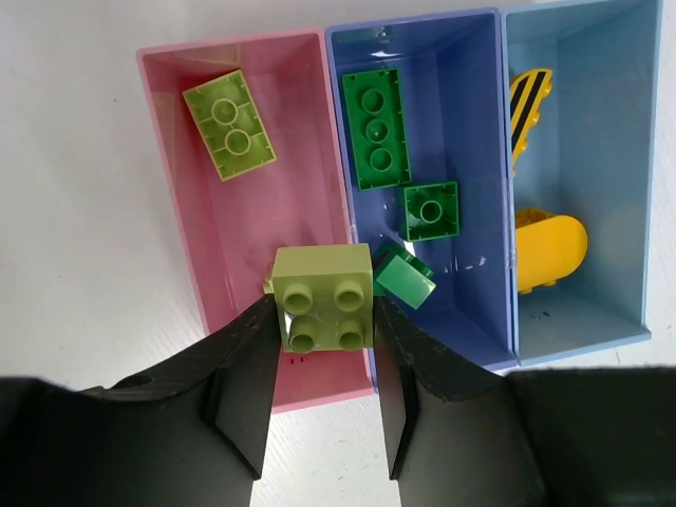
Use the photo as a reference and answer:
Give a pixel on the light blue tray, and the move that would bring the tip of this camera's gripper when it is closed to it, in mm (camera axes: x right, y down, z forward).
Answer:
(602, 138), offset (147, -81, 71)

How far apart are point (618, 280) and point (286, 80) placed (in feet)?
0.705

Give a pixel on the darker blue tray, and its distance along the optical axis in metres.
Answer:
[470,127], 0.210 metres

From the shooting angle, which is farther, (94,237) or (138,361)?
(138,361)

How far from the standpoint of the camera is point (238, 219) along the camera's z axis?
24.5 cm

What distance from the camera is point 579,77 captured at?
0.750ft

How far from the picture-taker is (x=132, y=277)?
248mm

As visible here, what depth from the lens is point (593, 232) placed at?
240mm

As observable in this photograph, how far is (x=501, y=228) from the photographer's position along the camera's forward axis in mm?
197

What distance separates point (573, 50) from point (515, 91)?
50mm

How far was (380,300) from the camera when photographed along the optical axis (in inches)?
5.27

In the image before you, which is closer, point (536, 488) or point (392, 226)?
point (536, 488)

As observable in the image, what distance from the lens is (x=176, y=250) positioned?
0.248 metres

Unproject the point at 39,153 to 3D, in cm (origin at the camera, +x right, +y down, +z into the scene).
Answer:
(-16.7, -5.9, 22.6)

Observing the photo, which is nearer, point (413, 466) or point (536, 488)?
point (536, 488)

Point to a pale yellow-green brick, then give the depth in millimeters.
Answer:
[322,297], 137 millimeters

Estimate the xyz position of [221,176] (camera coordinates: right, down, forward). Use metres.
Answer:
(-0.063, -0.043, 0.217)

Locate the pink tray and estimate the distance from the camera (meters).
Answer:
(286, 202), 0.246 meters

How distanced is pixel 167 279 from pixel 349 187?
13.8 cm

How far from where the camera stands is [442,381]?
0.236 feet

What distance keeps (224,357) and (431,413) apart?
52 millimetres
